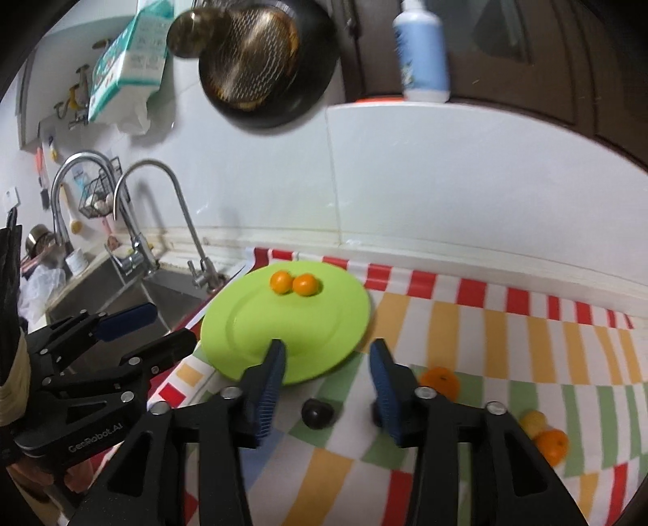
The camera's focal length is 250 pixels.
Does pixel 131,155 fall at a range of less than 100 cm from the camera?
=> Yes.
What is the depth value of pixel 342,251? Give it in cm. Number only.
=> 38
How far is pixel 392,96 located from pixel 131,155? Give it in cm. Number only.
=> 65
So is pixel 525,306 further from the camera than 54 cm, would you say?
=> No.
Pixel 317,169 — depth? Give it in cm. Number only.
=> 33
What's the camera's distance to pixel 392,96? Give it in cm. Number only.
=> 28
